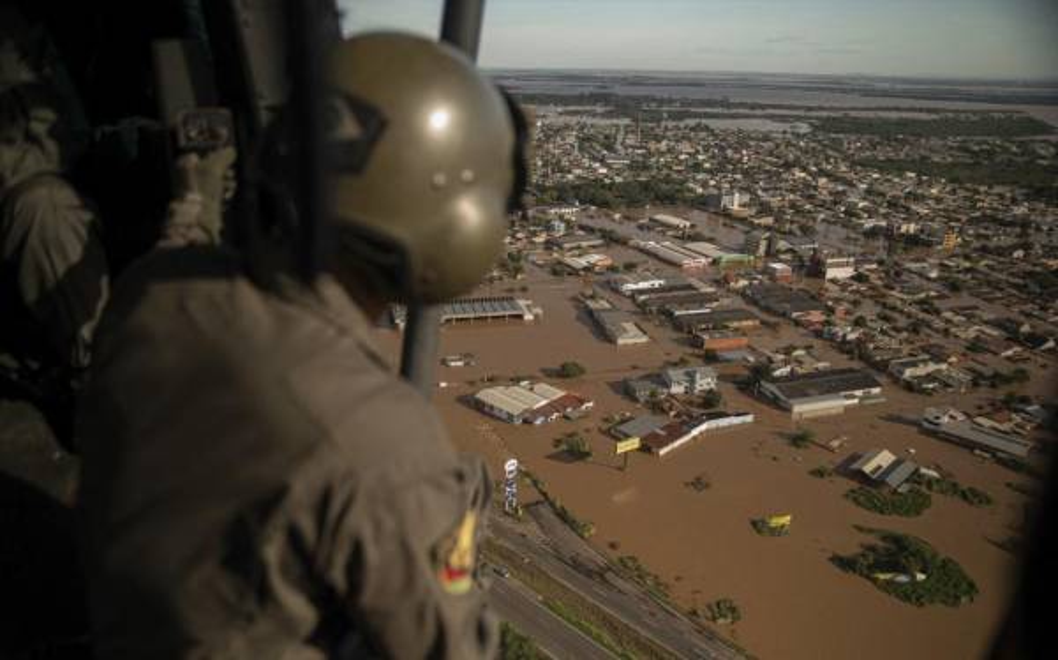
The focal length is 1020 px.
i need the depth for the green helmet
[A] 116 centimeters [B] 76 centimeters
A
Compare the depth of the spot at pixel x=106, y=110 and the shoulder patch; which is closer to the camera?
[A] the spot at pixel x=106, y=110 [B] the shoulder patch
B
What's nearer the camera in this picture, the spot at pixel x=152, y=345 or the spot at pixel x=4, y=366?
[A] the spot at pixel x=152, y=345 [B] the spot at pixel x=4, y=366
A
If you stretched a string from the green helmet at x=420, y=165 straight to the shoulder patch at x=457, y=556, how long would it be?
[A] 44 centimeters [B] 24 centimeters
A
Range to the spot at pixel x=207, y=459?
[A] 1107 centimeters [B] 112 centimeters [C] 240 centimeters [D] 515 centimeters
B
